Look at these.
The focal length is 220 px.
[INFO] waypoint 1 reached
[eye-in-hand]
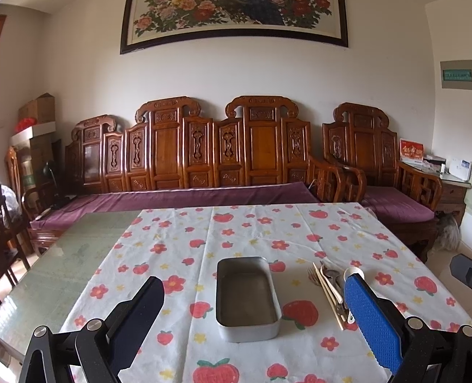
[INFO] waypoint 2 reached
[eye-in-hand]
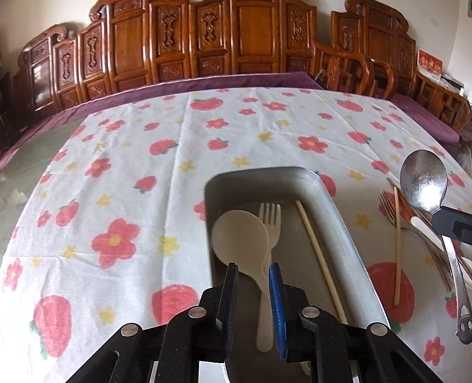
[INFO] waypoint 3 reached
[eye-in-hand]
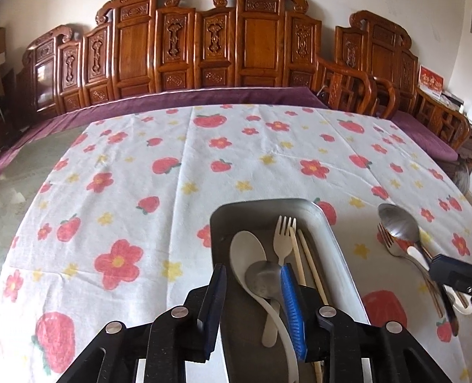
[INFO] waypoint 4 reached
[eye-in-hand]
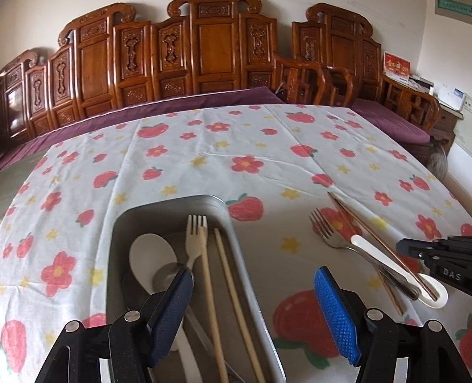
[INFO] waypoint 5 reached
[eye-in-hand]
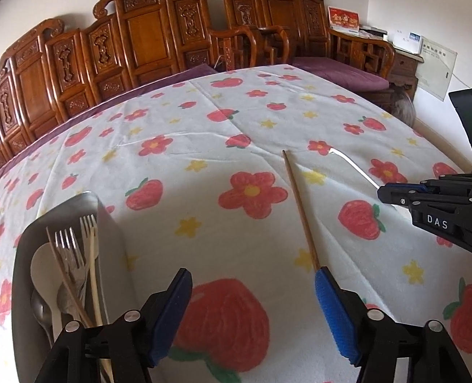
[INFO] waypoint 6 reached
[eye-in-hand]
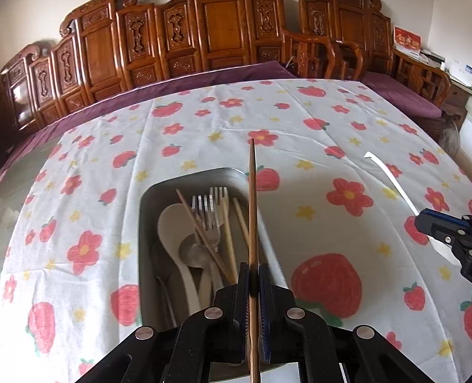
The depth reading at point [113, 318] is 0.19 metres.
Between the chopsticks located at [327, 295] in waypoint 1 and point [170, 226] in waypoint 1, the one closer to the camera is the chopsticks located at [327, 295] in waypoint 1.
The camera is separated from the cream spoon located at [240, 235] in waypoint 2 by 0.21 metres.
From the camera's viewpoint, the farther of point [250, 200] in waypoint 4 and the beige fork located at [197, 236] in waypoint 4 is point [250, 200] in waypoint 4.
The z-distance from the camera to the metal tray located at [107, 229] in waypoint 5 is 0.17 metres.
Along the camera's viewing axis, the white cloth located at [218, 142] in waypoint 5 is 0.31 metres out.
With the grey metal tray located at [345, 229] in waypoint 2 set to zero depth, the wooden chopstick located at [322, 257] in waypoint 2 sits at 0.03 metres.
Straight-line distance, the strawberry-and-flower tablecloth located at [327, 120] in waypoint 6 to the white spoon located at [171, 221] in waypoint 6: 0.37 metres.
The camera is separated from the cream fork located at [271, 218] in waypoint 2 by 0.24 metres.
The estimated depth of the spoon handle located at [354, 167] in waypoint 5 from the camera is 0.25 metres.
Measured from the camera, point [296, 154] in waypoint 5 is 0.27 metres away.
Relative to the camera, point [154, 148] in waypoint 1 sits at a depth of 1.57 metres.
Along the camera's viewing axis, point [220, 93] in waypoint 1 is 1.52 metres out.
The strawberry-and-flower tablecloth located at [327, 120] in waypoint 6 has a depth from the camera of 0.43 metres.
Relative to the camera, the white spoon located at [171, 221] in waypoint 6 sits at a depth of 0.23 metres.
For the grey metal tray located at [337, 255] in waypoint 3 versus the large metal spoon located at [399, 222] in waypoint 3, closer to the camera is the large metal spoon.
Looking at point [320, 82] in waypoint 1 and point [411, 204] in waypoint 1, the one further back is point [320, 82] in waypoint 1.
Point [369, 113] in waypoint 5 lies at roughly 0.36 metres from the camera.
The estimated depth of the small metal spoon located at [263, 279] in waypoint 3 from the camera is 0.22 metres.
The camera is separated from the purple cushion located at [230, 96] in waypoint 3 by 0.98 metres.
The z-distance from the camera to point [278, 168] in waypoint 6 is 0.33 metres.
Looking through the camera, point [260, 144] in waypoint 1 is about 1.55 metres away.
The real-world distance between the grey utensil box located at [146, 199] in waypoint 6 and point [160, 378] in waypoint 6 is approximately 0.20 metres.
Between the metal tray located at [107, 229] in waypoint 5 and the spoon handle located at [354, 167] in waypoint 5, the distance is 0.28 metres.
